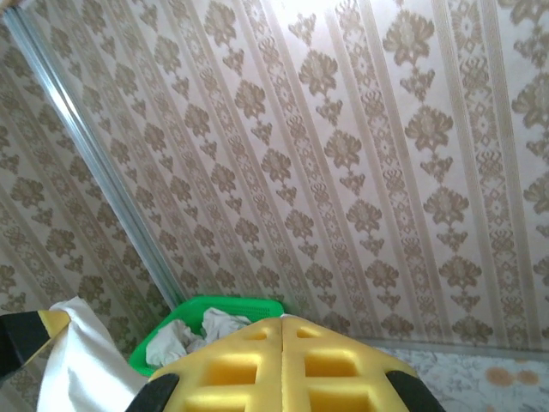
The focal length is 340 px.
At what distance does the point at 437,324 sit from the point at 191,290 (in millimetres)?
669

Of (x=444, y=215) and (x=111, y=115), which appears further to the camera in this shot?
(x=111, y=115)

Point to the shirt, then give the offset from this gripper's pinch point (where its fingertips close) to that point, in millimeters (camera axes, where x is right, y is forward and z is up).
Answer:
(74,366), offset (-227, 274, -142)

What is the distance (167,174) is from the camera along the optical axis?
0.812 meters

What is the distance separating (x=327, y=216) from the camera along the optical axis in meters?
0.666

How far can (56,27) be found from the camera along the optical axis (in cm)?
74.3

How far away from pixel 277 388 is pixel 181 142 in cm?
73.8

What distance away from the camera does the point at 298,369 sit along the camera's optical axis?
6.5cm

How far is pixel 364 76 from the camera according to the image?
0.514 m

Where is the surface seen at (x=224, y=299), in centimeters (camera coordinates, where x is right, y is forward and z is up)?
(-14.5, 92.4, -26.0)

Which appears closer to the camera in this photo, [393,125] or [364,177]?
[393,125]

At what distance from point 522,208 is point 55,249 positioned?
0.940 m

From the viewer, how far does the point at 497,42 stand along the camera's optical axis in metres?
0.425

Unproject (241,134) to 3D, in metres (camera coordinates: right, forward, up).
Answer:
(-0.070, 0.664, 0.141)

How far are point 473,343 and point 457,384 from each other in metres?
0.107

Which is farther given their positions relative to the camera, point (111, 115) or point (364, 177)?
point (111, 115)

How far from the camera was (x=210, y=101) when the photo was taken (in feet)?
2.162

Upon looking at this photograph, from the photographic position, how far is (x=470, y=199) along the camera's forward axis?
53.0 centimetres
